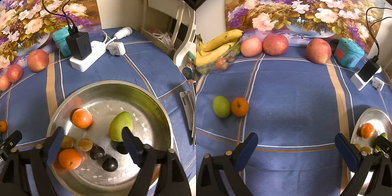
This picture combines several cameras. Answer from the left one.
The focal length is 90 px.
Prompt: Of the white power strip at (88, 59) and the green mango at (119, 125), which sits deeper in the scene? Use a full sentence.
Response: Of the white power strip at (88, 59) and the green mango at (119, 125), the one farther from the camera is the white power strip.

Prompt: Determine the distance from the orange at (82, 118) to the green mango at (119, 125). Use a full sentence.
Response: The segment joining the orange at (82, 118) and the green mango at (119, 125) has a length of 6.3 cm.

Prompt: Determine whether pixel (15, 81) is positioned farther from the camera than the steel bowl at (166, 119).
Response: Yes.

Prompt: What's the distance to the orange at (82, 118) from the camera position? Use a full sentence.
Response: The range from the camera to the orange at (82, 118) is 15.4 cm.

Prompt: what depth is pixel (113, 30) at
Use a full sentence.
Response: The distance between the lens and pixel (113, 30) is 35.7 cm.

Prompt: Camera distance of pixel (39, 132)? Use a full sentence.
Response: In camera coordinates, pixel (39, 132) has a depth of 17.2 cm.

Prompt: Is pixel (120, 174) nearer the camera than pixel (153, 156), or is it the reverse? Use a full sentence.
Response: Weighing pixel (120, 174) against pixel (153, 156) for camera distance, the nearer is pixel (153, 156).

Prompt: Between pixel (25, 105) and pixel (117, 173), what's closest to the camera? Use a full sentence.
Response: Of pixel (25, 105) and pixel (117, 173), the lower depth value goes to pixel (117, 173).

